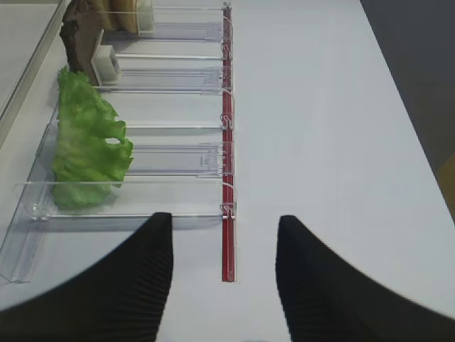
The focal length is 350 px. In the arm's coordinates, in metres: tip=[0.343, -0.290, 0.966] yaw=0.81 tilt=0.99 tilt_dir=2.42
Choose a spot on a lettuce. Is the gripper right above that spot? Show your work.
Lettuce: at (86, 142)
Where the gripper would land: (239, 323)
Offset right in the picture ≈ -0.121 m
Offset up in the picture ≈ 0.124 m
Picture right, in the arm's axes = (cos(yaw), sin(yaw)) = (cos(0.81), sin(0.81)) = (0.689, 0.724)
Picture up, in the arm's axes = (-sin(yaw), cos(yaw)) = (-0.724, 0.689)
Move = offset right * picture right + offset up * picture up = -0.121 * (0.689, 0.724) + 0.124 * (-0.724, 0.689) = (-0.173, -0.002) m
Goal = tip + move = (0.343, -0.290) + (-0.173, -0.002) = (0.170, -0.292) m
Distance to move = sqrt((-0.173)^2 + (-0.002)^2) = 0.173 m
Lined up (within 0.02 m)? 0.173 >= 0.02, so no
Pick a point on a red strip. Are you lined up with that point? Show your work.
Red strip: at (227, 142)
Where the gripper would land: (239, 323)
Offset right in the picture ≈ -0.010 m
Offset up in the picture ≈ 0.173 m
Picture right, in the arm's axes = (cos(yaw), sin(yaw)) = (cos(0.81), sin(0.81)) = (0.689, 0.724)
Picture up, in the arm's axes = (-sin(yaw), cos(yaw)) = (-0.724, 0.689)
Move = offset right * picture right + offset up * picture up = -0.010 * (0.689, 0.724) + 0.173 * (-0.724, 0.689) = (-0.132, 0.112) m
Goal = tip + move = (0.343, -0.290) + (-0.132, 0.112) = (0.211, -0.178) m
Distance to move = sqrt((-0.132)^2 + 0.112^2) = 0.173 m
Lined up (within 0.02 m)? 0.173 >= 0.02, so no
